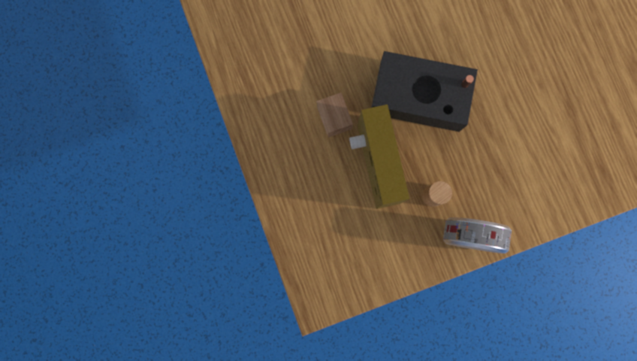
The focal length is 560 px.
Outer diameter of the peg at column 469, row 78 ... 1.0 cm
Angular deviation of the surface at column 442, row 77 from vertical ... 89°
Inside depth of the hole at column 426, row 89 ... 2.3 cm
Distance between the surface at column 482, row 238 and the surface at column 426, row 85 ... 22.9 cm
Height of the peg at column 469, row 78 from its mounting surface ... 2.6 cm
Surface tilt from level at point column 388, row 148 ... 0°
